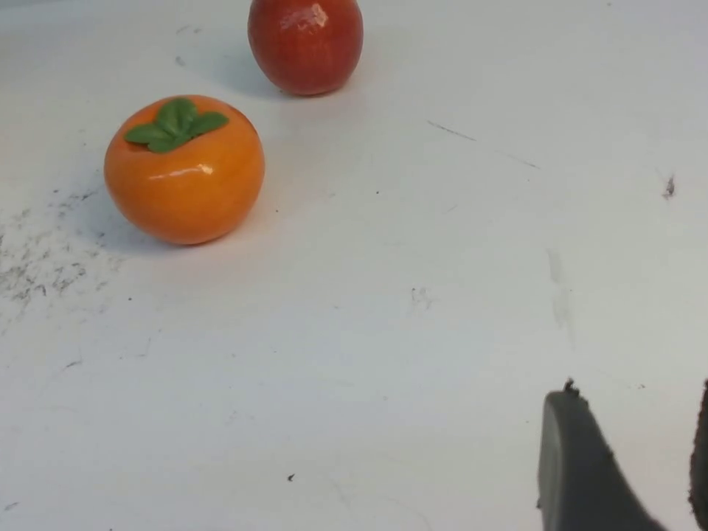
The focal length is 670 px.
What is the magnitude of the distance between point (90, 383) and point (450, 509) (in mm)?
171

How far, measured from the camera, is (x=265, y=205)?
393mm

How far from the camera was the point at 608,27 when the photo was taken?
510 mm

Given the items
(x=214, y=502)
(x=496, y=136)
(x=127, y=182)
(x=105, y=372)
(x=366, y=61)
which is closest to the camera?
(x=214, y=502)

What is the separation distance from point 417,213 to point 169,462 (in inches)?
7.15

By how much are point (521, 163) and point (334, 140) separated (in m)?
0.123

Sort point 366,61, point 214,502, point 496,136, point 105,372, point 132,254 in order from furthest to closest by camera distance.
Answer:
point 366,61
point 496,136
point 132,254
point 105,372
point 214,502

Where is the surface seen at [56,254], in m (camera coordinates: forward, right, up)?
(0.383, -0.166, 0.006)

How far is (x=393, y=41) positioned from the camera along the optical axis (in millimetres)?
544

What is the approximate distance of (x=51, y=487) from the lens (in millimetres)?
268

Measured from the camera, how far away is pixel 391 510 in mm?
239

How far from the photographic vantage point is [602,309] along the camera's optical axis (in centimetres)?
29.6

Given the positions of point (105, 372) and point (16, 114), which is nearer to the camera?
point (105, 372)

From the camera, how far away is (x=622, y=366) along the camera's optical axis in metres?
0.272

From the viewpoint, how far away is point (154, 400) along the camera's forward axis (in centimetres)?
29.4

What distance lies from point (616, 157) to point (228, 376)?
249mm

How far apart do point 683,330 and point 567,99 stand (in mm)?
208

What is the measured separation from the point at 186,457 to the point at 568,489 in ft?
0.704

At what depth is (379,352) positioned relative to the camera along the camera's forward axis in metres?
0.296

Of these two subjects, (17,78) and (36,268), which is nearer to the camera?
(36,268)

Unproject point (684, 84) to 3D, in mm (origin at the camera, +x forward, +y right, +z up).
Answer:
(432, 215, 118)

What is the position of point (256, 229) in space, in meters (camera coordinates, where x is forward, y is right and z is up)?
(0.376, -0.054, 0.020)

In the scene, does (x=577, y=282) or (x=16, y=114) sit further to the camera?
(x=16, y=114)
